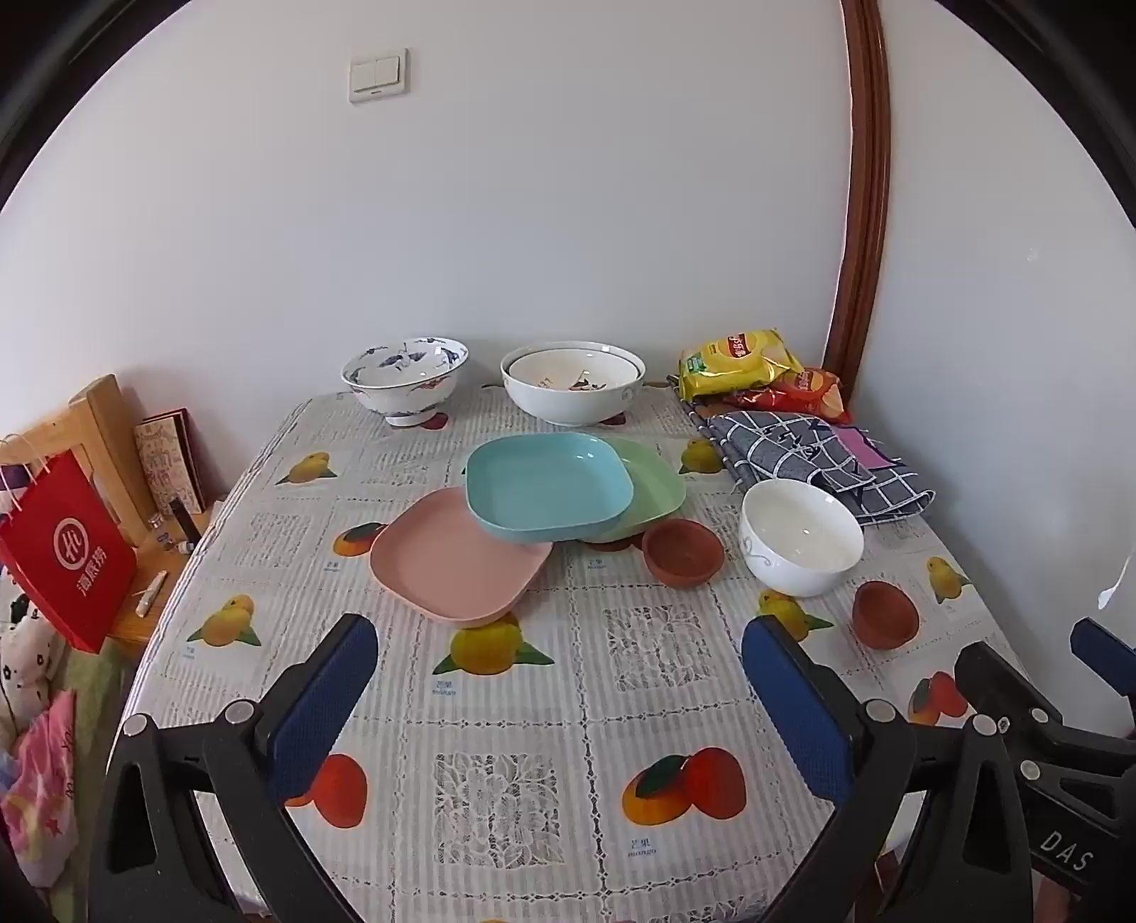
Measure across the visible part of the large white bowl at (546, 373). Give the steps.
True size ~ 17.2 cm
Edges: (504, 383), (642, 383)
Size in the image = 642 - 504 = 138 px
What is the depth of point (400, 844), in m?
0.19
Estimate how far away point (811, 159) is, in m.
0.49
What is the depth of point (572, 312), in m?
0.65
